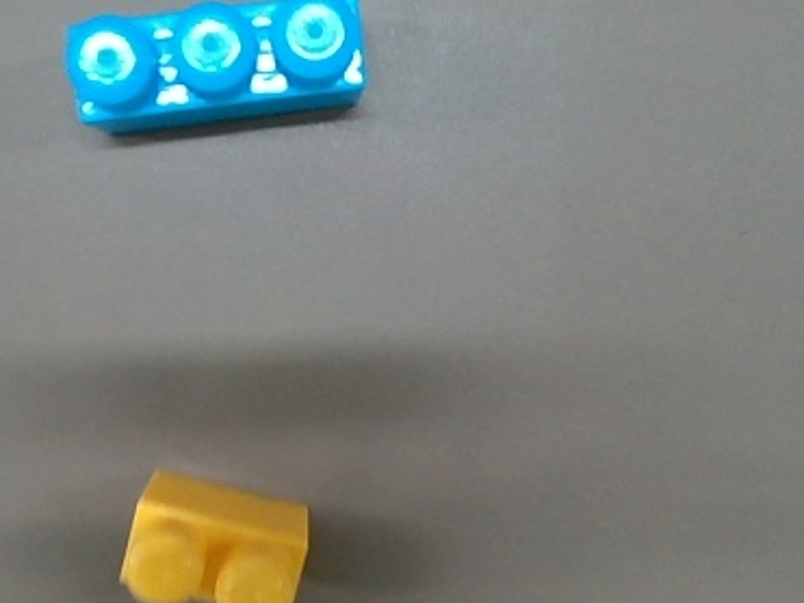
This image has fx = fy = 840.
In this gripper camera view, is the yellow block near (x=211, y=543) too wide to fit between fingers that open to 10 centimetres?
Answer: no
Which vertical direction in the image is the yellow block near (x=211, y=543) from the blue brick near (x=211, y=63)? Answer up or down.
Answer: down
In which horizontal direction must the blue brick near (x=211, y=63) be translated to be centred in the frame?
Answer: right
Tell me which way the yellow block near (x=211, y=543) should move sideways to be centred in the frame.
Answer: right
